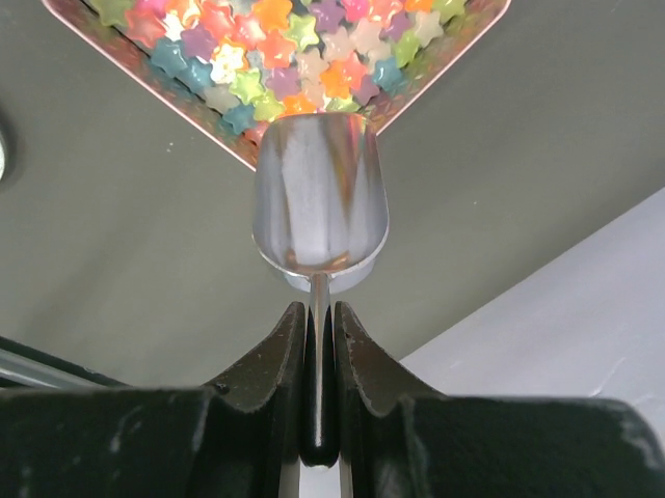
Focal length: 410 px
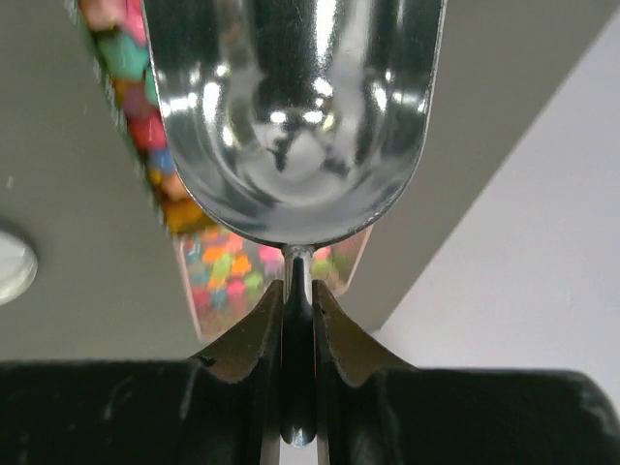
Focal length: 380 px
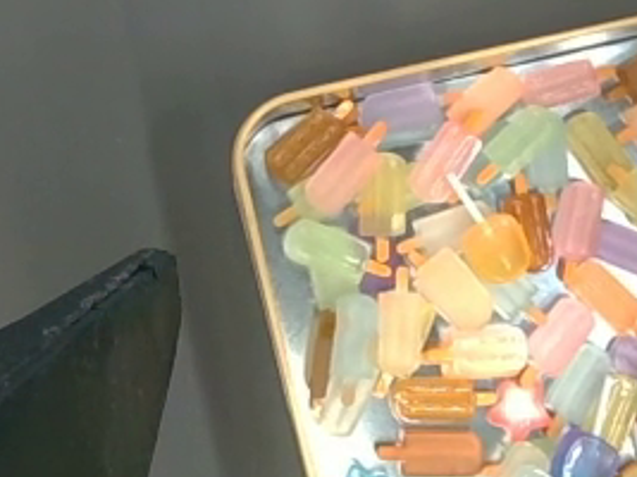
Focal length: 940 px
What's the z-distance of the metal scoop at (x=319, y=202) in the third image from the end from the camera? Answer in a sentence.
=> The metal scoop at (x=319, y=202) in the third image from the end sits about 15.3 centimetres away.
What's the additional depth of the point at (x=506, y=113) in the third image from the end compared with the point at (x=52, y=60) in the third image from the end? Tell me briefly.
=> Something like 7.7 centimetres.
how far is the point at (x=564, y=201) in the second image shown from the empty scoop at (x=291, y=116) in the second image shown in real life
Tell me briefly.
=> approx 44.8 centimetres
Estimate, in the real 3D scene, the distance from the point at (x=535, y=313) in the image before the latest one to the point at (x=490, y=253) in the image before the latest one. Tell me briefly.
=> 9.7 centimetres
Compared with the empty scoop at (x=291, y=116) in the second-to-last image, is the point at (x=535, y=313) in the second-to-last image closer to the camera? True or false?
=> False.
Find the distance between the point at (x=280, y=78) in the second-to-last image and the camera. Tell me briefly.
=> 10.2 centimetres or so.
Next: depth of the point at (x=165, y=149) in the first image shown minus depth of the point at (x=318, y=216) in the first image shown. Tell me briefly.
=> It's 12.4 centimetres deeper.
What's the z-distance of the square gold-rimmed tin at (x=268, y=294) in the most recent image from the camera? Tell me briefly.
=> 30.2 centimetres from the camera.
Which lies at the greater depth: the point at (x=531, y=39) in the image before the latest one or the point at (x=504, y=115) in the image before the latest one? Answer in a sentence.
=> That would be the point at (x=504, y=115) in the image before the latest one.
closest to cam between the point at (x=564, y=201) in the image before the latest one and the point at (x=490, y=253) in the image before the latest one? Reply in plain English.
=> The point at (x=564, y=201) in the image before the latest one, by the look of it.
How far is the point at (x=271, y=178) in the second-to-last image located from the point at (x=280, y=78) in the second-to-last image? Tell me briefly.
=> Somewhere around 2.8 centimetres.
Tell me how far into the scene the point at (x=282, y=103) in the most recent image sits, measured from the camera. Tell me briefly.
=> I'd say 27.2 centimetres.
